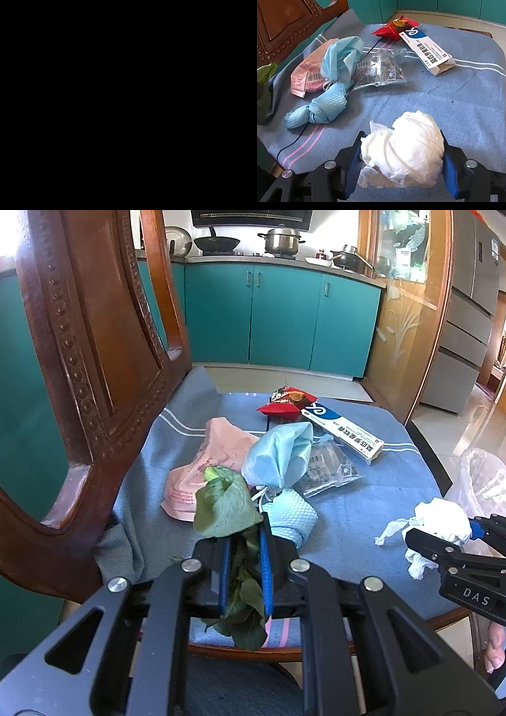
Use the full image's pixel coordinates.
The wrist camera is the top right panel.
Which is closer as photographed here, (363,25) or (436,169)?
(436,169)

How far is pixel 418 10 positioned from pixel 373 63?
1.495 m

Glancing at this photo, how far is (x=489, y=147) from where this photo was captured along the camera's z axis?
0.455 ft

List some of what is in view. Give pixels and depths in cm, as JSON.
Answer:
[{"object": "blue cloth", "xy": [429, 95], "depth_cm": 20.8}, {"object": "crumpled white tissue wad", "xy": [406, 153], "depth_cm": 8.6}]

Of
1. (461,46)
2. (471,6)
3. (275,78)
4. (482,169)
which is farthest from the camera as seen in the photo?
(471,6)

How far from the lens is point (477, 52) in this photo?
238 millimetres

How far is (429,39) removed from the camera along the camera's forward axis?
0.253 m

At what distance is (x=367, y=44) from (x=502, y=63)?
283 mm

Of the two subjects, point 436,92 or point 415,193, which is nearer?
point 415,193

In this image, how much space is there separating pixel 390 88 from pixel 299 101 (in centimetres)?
17.1

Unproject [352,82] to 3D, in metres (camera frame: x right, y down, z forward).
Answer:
(-0.043, -0.027, 0.233)

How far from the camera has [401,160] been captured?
0.085 meters

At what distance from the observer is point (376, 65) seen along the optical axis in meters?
0.219

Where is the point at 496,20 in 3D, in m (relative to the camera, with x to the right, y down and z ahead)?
(1.070, -0.770, 1.051)

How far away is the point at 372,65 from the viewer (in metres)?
0.222

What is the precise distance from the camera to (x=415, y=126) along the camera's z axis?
0.325 feet

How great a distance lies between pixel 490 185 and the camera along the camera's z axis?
0.186ft

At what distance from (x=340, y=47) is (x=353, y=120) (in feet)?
0.339
